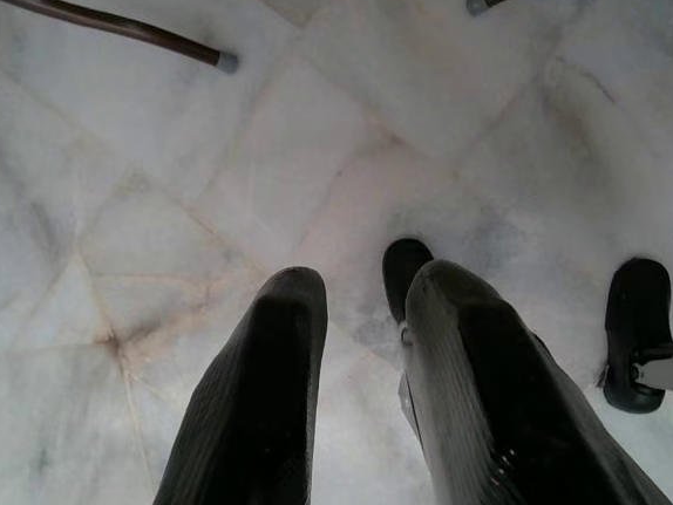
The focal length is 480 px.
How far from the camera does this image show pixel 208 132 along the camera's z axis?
0.653m

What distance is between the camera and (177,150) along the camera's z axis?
2.162ft

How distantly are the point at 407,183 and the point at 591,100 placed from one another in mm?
259

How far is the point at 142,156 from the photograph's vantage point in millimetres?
665

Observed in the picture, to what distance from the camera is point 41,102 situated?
2.214ft

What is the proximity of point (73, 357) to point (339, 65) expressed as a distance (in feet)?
1.849

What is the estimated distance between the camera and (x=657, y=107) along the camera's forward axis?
0.610 meters

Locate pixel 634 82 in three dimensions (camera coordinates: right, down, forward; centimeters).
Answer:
(38.2, -21.8, 61.1)

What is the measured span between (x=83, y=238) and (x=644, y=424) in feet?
2.671

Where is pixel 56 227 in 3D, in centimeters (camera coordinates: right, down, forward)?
(-40.5, -3.6, 68.8)

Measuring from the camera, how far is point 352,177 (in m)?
0.639

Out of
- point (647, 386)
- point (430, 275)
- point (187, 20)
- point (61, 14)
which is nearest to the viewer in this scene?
point (430, 275)

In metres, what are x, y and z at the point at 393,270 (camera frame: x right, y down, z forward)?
(0.073, 0.023, 0.617)

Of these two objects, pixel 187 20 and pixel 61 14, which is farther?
pixel 187 20

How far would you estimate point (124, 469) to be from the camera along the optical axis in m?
0.697

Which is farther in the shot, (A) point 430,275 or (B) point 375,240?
(B) point 375,240

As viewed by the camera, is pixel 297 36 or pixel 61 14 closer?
pixel 61 14

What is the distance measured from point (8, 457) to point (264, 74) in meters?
0.676

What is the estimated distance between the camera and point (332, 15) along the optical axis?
62.7cm

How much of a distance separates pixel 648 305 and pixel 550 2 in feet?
1.332

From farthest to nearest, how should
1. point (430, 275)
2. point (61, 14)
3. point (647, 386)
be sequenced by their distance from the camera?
1. point (647, 386)
2. point (61, 14)
3. point (430, 275)

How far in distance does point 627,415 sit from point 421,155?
17.49 inches

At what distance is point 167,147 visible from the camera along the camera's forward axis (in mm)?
660
